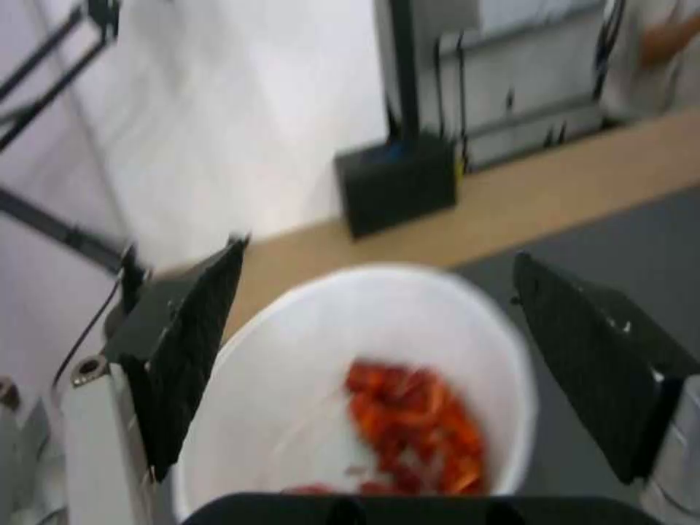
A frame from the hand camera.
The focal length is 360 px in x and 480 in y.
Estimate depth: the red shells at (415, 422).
29.4cm, roughly.
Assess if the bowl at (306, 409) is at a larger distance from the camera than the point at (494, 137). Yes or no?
No
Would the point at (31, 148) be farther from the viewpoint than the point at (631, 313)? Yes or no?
Yes
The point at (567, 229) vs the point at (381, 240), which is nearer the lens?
It looks like the point at (567, 229) is nearer.
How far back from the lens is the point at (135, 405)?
I'd say 8.1cm.
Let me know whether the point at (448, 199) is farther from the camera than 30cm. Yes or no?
Yes
